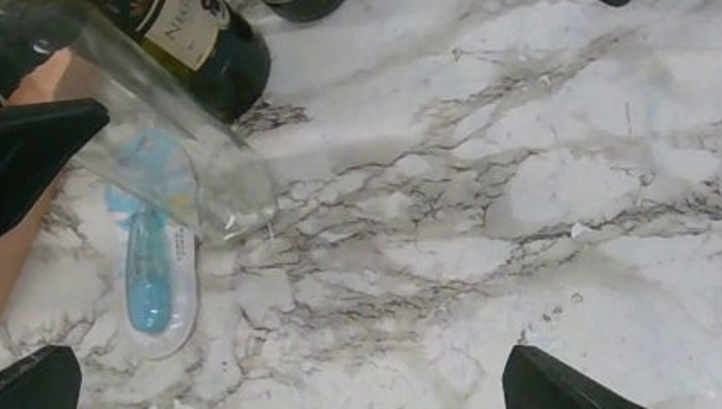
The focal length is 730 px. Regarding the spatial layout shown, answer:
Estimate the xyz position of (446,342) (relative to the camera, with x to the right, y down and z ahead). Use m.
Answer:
(0.048, 0.079, 0.412)

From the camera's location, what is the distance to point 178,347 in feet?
1.58

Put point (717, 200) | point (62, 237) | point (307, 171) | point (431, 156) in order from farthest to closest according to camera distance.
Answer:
point (62, 237), point (307, 171), point (431, 156), point (717, 200)

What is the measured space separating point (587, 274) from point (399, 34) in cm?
19.4

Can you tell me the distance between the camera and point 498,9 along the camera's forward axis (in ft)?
1.49

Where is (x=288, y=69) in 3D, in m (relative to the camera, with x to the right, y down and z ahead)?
(-0.050, -0.091, 0.507)

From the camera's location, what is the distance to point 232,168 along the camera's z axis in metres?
0.43

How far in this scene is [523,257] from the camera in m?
0.41

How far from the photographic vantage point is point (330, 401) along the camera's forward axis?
0.43 metres

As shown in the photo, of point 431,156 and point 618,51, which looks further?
point 431,156

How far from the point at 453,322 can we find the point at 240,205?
0.15 meters

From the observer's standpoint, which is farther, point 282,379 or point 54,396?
point 282,379

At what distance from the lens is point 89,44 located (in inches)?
12.63

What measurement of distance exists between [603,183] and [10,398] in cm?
34.8

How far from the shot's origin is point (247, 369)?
0.46 metres

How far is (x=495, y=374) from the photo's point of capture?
397 mm

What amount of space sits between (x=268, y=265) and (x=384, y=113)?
12.3cm

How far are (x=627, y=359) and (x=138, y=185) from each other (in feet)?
0.89

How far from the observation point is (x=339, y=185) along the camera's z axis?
467mm

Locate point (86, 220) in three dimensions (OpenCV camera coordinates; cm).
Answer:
(-21.2, 1.2, 54.9)

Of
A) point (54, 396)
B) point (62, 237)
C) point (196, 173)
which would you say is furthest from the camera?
point (62, 237)

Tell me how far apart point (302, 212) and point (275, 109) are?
7.8 cm
